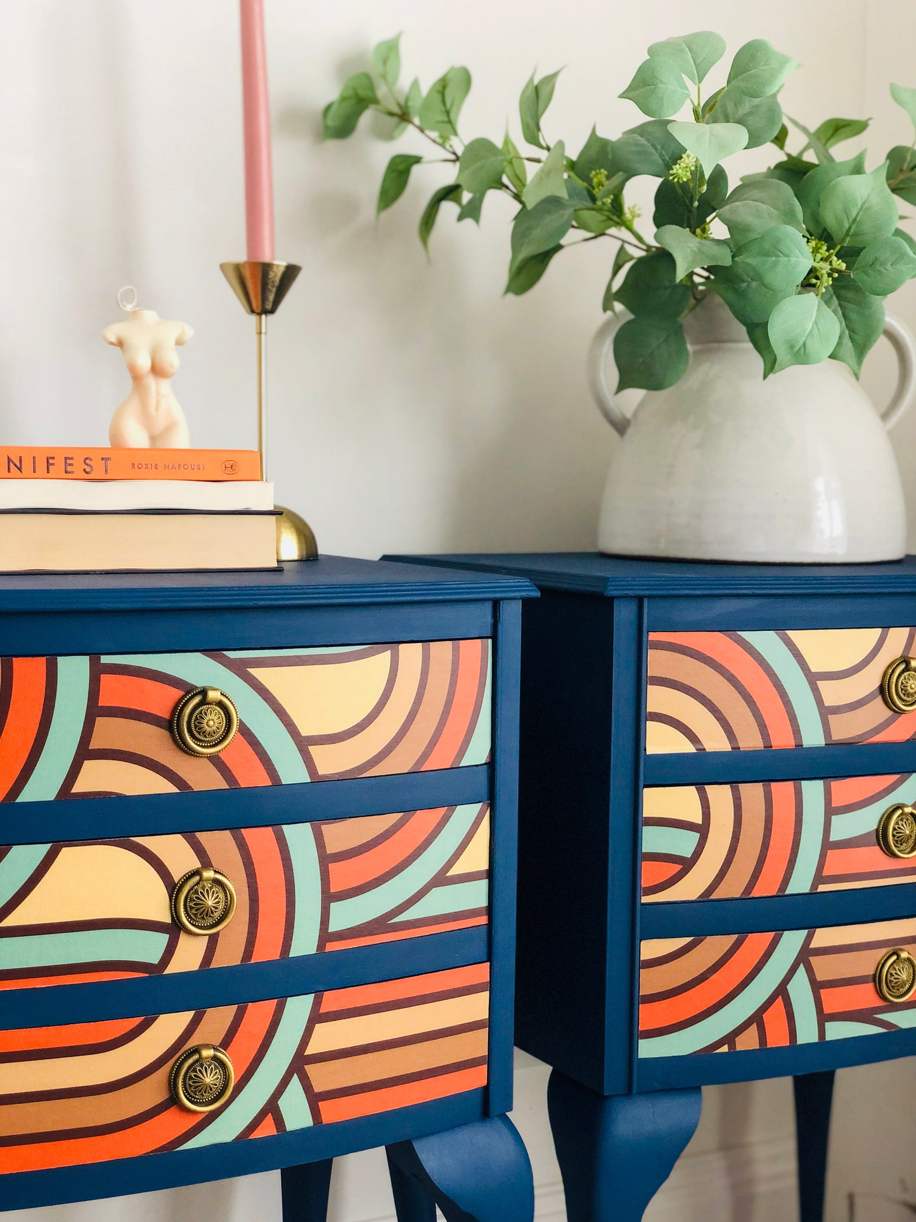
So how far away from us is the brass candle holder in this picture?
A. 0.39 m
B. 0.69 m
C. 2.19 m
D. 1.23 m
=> D
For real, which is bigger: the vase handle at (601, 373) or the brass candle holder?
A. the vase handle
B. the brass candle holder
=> B
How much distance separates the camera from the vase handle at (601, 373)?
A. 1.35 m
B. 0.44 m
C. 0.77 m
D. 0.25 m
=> A
